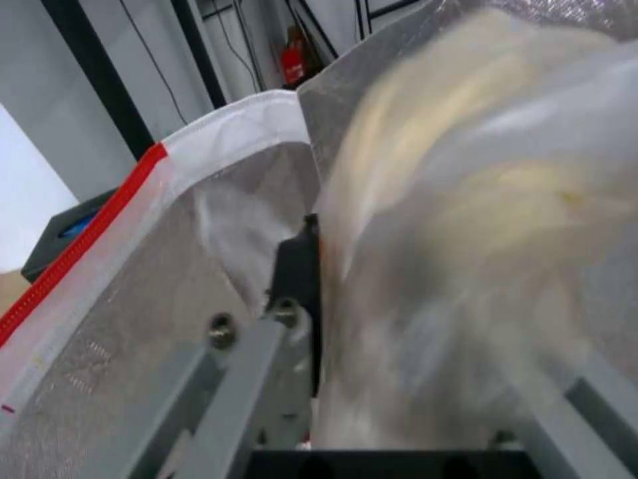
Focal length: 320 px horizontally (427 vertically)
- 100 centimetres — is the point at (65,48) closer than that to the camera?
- yes
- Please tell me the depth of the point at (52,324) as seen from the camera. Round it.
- 14 centimetres
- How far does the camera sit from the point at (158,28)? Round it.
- 106 centimetres
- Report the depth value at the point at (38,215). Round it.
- 69 centimetres
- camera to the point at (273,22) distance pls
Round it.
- 226 centimetres
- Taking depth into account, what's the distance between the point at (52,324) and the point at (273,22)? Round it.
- 244 centimetres
